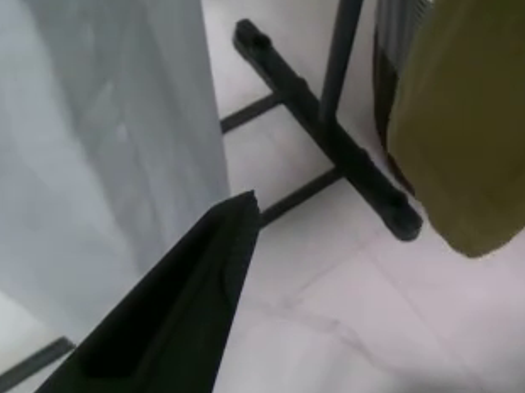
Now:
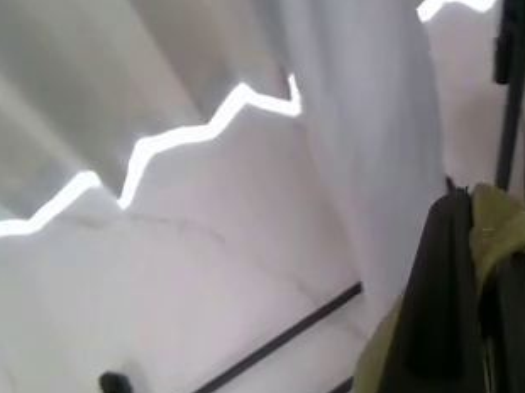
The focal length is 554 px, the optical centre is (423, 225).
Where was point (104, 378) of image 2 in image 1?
out of view
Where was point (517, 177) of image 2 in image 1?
[363, 43]
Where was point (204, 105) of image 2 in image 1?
out of view
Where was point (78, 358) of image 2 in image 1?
out of view
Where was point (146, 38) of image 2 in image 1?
out of view
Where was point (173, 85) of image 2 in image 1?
out of view
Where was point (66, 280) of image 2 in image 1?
out of view
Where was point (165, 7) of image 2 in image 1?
out of view
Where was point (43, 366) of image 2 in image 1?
out of view
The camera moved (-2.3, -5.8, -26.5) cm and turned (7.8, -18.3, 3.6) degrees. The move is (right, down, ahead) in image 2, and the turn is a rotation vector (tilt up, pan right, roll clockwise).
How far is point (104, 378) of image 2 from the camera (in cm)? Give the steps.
Same point in image 1: out of view, so can't triangulate
Depth by eye ≈ 96.2 cm
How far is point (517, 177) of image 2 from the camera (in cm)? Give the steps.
Same point in image 1: (363, 43)
Lens distortion: small
Without the rotation = (363, 43) rotated by (-7.8, 18.3, -3.6) degrees = (532, 121)
Disparity in y = 121 - 177 = -56 px
Pixels from centre = 121 - 225 = -104 px
Depth = (focal length * move down - pixels from centre * move ahead) / disparity = (554 * (-5.8) - (-104) * (-26.5)) / (-56) = (-3213.2 - 2756) / (-56) = -5969.2 / (-56) = 106.6 cm
